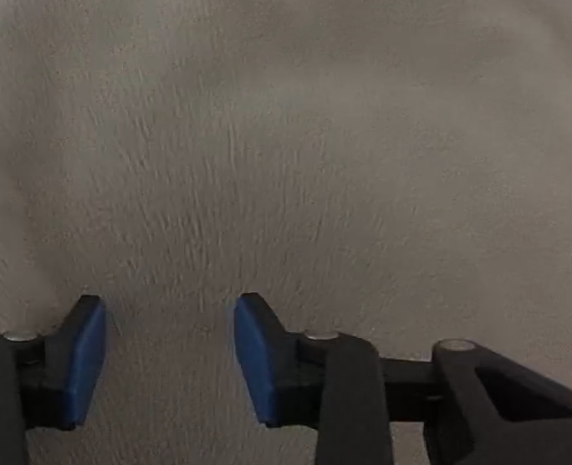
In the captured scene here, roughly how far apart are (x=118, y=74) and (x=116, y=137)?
0.066 feet

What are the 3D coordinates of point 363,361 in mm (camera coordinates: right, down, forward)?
(12, 20, 96)

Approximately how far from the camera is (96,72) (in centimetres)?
15.8

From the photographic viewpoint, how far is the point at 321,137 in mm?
174

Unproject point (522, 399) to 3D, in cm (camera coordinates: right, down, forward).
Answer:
(3.6, 2.6, 8.8)

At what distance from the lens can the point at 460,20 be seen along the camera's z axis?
21.5cm

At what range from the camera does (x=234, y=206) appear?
0.523ft

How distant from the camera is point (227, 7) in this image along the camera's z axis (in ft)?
0.588

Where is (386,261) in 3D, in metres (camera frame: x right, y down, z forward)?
(0.028, 0.008, 0.171)

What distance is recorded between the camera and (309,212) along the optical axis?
0.167m

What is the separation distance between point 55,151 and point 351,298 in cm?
8.5

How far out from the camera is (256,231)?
160 mm

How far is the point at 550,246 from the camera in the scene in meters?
0.195

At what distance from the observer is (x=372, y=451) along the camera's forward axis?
0.241ft
